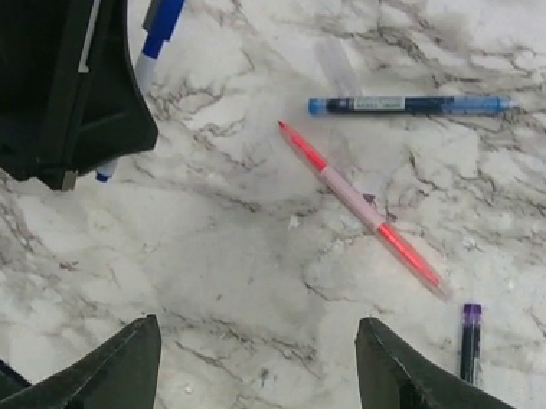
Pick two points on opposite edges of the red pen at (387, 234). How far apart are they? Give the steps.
Physical size ≈ 14.7 cm
Endpoints: (278, 122), (449, 297)
Size in the image = √((449 − 278)² + (297 − 122)²) = 245 px
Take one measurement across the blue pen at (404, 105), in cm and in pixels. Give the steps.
Physical size ≈ 11.9 cm
Endpoints: (309, 105), (515, 105)
Size in the image = 515 − 309 = 206 px
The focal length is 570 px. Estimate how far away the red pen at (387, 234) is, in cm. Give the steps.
Depth = focal length × physical size / size in the image = 570 × 14.7 / 245 = 34.2 cm
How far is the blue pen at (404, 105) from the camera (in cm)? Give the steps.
Depth = focal length × physical size / size in the image = 570 × 11.9 / 206 = 32.9 cm
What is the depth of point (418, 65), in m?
0.342
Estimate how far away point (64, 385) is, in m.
0.098
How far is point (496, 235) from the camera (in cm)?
31.3
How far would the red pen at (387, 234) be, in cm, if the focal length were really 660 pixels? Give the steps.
Depth = focal length × physical size / size in the image = 660 × 14.7 / 245 = 39.6 cm
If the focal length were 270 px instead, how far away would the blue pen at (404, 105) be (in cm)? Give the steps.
Depth = focal length × physical size / size in the image = 270 × 11.9 / 206 = 15.6 cm
